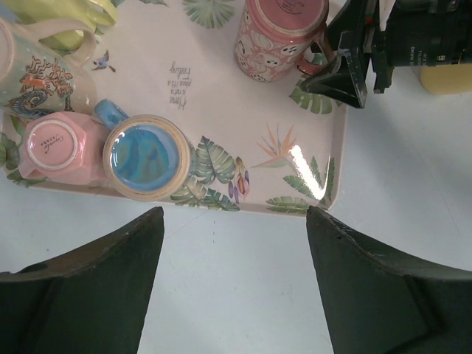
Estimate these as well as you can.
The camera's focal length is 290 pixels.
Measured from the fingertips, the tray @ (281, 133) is 273 millimeters away.
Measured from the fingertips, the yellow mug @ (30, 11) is 326 millimeters away.
